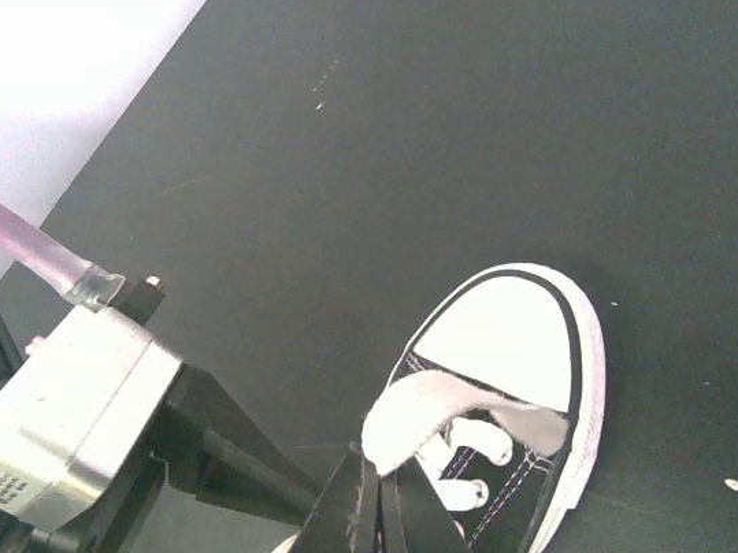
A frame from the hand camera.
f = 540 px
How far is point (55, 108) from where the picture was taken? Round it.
0.59 metres

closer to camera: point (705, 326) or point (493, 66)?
point (705, 326)

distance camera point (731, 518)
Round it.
0.18 metres

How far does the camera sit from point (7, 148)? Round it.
0.58 metres

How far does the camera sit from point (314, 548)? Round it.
0.06 metres

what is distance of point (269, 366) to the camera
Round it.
0.31 metres

